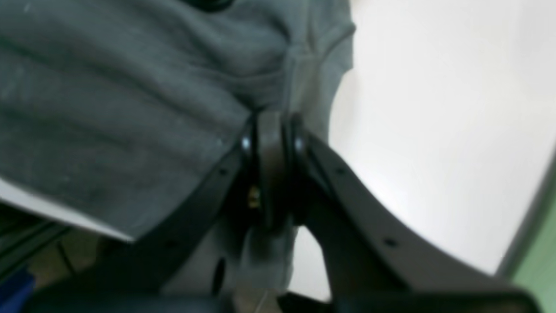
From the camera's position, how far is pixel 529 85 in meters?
0.213

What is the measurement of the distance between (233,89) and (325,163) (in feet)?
0.293

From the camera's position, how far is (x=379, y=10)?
0.187 meters

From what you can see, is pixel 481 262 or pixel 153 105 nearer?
pixel 153 105

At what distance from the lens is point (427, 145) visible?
205mm

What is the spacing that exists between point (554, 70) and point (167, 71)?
30.3cm

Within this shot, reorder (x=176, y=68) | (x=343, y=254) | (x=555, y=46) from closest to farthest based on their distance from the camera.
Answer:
(x=343, y=254) → (x=176, y=68) → (x=555, y=46)

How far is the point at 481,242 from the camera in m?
0.223

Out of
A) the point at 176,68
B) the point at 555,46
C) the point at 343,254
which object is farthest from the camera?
the point at 555,46

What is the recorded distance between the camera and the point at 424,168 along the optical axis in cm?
20.7

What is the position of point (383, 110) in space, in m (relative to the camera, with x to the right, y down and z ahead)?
(0.079, -0.034, 0.197)

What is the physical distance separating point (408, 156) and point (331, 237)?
0.501 feet

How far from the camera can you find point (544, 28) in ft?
0.686

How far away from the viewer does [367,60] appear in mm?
190

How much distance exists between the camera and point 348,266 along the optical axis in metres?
0.070

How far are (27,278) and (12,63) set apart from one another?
287mm

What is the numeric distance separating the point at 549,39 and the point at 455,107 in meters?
0.104

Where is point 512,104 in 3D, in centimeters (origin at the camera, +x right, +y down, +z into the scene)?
(19.3, -4.3, 21.3)

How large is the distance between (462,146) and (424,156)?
3.4 cm

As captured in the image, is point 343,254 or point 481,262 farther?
point 481,262

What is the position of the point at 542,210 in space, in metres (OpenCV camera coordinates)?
(0.231, 0.047, 0.227)

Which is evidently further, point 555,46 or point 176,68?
point 555,46

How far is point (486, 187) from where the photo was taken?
218 millimetres
